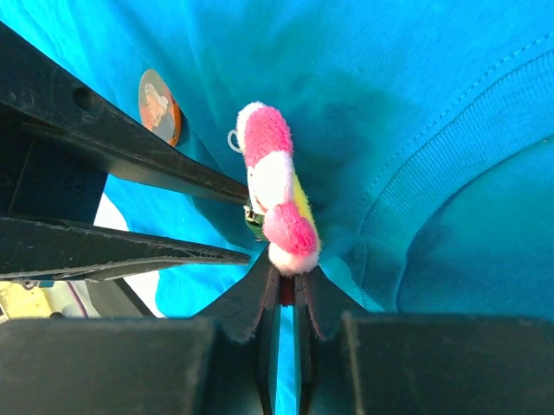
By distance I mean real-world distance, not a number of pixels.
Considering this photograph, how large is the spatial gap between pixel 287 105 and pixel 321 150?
0.022 metres

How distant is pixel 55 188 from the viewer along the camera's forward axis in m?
0.154

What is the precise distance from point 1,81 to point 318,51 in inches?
3.63

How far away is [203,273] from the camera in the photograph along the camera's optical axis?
0.239 metres

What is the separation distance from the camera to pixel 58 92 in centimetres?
12.0

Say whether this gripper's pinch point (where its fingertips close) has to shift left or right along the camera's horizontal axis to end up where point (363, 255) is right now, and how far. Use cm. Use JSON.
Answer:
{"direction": "right", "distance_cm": 2.7}

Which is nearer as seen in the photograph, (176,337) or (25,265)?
(176,337)

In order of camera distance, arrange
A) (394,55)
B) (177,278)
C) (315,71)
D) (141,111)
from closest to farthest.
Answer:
(394,55), (315,71), (141,111), (177,278)

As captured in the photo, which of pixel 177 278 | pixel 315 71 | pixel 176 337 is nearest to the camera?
pixel 176 337

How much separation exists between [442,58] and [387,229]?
0.054 metres

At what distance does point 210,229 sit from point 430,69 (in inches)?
5.84

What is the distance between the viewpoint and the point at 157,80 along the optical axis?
19.1cm

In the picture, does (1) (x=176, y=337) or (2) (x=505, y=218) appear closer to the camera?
(1) (x=176, y=337)

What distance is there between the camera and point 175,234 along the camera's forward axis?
0.253m

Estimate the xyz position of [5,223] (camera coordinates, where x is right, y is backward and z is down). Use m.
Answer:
(-0.079, -0.113, 0.005)

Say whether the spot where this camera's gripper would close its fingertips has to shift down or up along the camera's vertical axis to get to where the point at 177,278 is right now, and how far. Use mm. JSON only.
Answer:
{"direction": "down", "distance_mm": 34}

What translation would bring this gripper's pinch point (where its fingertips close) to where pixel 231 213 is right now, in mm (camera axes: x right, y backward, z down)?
(-26, -37, -15)

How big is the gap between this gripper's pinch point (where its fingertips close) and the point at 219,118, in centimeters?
6.7

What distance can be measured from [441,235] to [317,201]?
0.156 feet

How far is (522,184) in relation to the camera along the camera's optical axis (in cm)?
8.7

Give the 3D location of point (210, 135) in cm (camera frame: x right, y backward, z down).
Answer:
(-3.1, -17.8, -3.4)

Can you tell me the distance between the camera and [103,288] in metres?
0.479

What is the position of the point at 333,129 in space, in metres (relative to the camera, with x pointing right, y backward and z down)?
(0.019, -0.124, -0.026)

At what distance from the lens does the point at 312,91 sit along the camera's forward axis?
12.6 centimetres

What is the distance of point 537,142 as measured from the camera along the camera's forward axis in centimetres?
8.3

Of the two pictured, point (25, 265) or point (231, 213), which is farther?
point (231, 213)

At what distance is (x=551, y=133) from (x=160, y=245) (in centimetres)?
12.5
